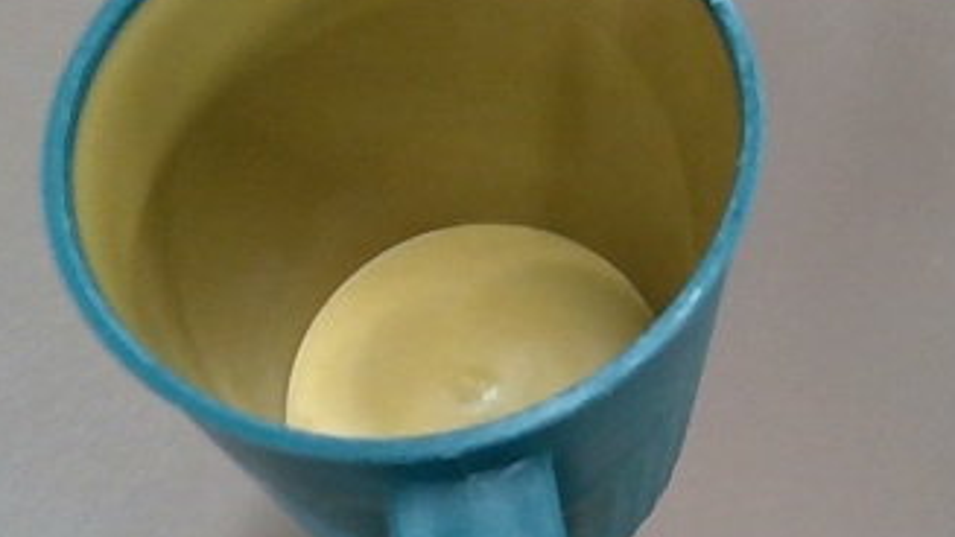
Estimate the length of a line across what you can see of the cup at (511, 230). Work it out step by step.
True size ≈ 7.2 cm
Endpoints: (232, 454), (747, 41)
Size in the image = √((747 − 232)² + (454 − 41)²) = 660 px
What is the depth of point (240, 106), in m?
0.159
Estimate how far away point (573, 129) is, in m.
0.184
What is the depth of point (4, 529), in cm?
26.1
